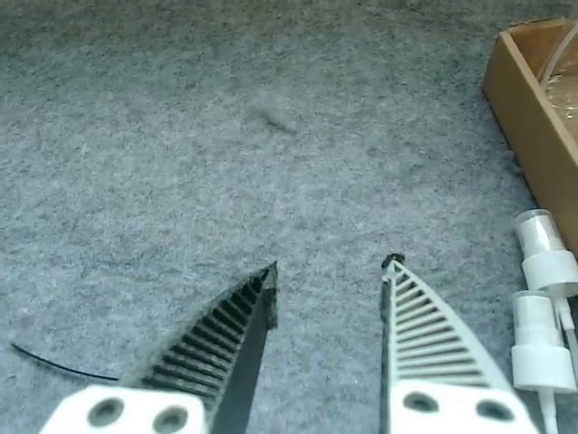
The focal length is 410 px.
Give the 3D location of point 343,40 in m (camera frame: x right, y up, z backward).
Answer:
(0.040, 0.128, -0.297)

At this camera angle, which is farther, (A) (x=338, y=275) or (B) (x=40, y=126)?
(B) (x=40, y=126)

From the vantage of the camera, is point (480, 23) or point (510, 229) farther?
point (480, 23)

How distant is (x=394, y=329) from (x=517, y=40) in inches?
8.43

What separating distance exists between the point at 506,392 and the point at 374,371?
4.65 inches

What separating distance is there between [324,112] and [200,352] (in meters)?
0.20

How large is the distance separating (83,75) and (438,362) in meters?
0.32

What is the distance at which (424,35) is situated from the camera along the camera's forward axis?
0.957ft

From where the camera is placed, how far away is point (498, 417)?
0.242 feet

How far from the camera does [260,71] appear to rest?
0.29 m

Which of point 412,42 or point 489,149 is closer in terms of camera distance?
point 489,149

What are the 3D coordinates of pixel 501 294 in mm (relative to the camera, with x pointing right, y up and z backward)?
(104, -38, -200)

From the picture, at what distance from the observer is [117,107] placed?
28.5cm

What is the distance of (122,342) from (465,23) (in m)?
0.30

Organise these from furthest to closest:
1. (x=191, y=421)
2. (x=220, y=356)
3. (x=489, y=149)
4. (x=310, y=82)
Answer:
(x=310, y=82), (x=489, y=149), (x=220, y=356), (x=191, y=421)

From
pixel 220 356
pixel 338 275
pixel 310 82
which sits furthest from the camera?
pixel 310 82

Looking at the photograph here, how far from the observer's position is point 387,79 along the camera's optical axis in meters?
0.28

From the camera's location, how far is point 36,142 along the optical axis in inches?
10.89

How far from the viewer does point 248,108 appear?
0.899ft

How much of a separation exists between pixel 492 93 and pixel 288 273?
6.48 inches

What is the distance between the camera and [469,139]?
0.806ft

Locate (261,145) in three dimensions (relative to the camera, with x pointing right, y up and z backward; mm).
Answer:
(-17, 45, -258)

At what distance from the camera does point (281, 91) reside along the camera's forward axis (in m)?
0.28
